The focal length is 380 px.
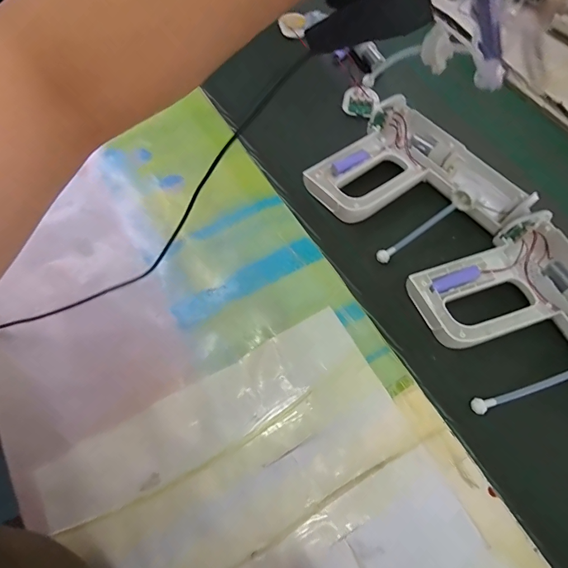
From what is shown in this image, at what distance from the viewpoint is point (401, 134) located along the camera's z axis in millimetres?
497

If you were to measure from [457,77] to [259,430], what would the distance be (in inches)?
20.99

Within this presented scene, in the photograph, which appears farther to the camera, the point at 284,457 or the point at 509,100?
the point at 509,100

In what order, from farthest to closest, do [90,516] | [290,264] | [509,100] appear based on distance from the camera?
[509,100] → [290,264] → [90,516]

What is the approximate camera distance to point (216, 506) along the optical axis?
0.317m

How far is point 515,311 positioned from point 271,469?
28.3cm

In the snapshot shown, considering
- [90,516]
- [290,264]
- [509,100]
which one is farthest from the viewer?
[509,100]

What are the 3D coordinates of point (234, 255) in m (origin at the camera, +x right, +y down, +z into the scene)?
(-0.054, -0.031, 0.416)

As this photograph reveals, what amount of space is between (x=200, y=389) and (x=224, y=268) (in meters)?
0.129

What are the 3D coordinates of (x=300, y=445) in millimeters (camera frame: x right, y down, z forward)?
(15, 142, 334)

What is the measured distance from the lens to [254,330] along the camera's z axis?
0.381 metres

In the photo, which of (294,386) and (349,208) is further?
(349,208)

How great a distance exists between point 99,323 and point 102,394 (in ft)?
0.233

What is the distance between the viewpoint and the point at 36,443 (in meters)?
0.328

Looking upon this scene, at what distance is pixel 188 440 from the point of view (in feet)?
1.114

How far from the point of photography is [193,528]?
0.310 meters

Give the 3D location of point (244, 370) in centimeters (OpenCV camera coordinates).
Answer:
(-3.8, 8.4, 36.6)

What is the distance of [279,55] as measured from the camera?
2.033 feet

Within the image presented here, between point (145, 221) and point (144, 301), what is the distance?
0.375 feet

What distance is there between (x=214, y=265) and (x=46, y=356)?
0.602 ft

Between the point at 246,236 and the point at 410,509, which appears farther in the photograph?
the point at 246,236

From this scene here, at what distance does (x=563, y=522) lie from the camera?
16.95 inches

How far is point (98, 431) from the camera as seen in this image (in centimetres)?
33.7
